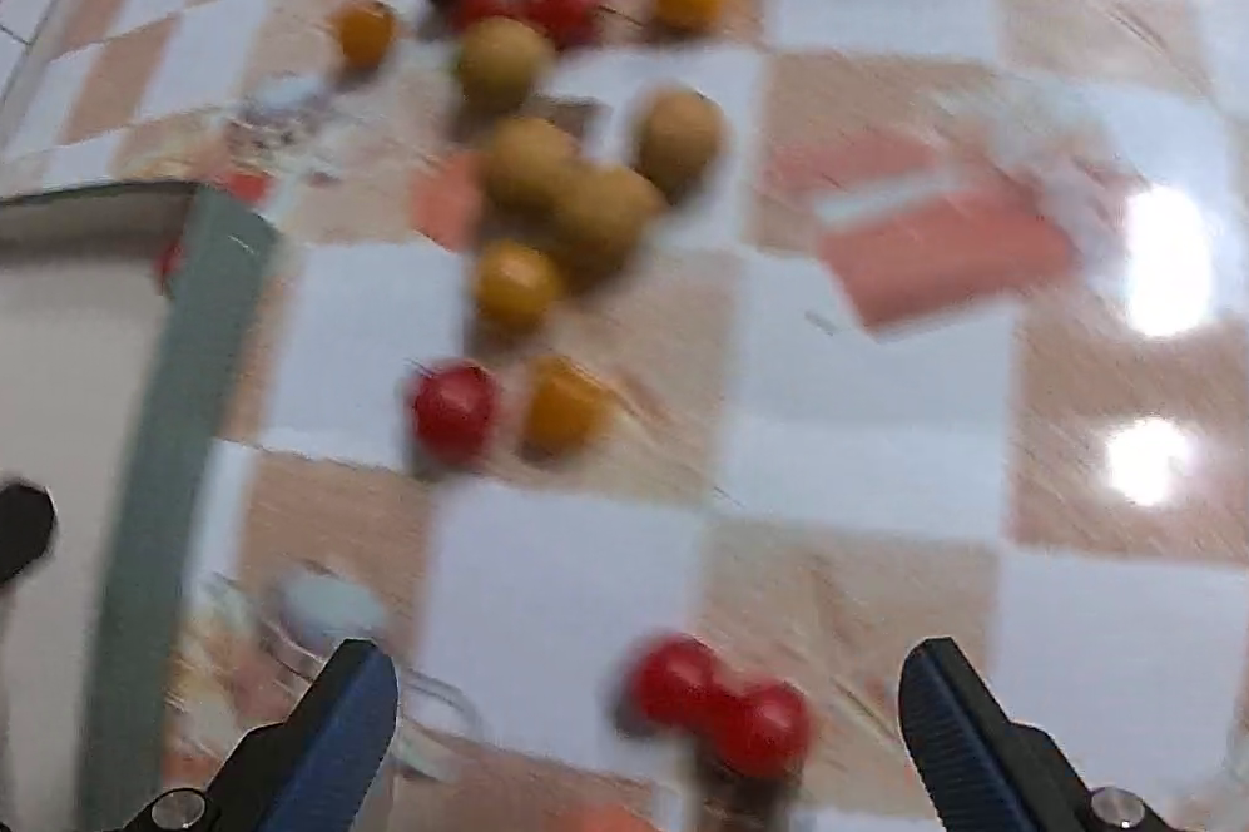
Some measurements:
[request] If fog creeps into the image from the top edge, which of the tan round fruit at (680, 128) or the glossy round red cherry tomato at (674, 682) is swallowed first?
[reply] the tan round fruit
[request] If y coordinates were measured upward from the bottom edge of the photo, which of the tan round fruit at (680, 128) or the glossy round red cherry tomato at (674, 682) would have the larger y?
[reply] the tan round fruit
